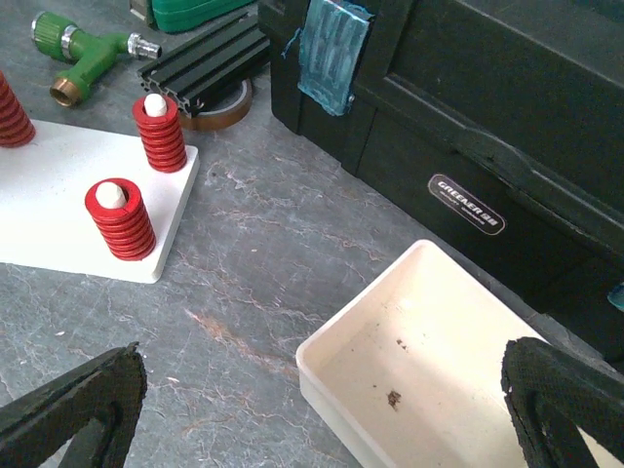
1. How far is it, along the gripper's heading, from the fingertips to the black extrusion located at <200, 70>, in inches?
11.4 in
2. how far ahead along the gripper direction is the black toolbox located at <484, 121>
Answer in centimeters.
15.7 cm
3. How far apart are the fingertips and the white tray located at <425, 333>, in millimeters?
192 mm
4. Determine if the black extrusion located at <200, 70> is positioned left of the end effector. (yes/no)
yes
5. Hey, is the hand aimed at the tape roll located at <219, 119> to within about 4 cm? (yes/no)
no
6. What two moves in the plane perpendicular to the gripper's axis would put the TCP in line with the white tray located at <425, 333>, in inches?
3.1 in right, 4.4 in down
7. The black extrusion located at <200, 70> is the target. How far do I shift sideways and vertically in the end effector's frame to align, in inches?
4.1 in left, 2.0 in up
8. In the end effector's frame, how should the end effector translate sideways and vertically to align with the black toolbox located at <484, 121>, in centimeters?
9.8 cm right, 3.1 cm up
